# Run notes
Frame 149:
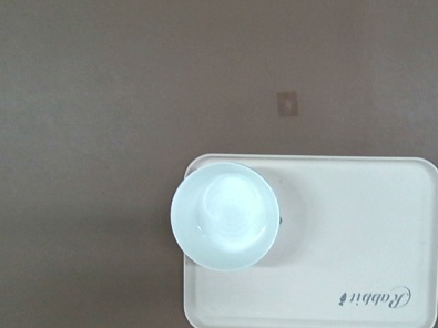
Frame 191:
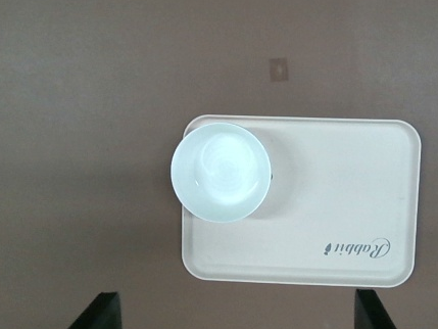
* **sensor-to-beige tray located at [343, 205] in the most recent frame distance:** 20.4 inches
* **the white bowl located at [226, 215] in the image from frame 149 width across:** 4.8 inches
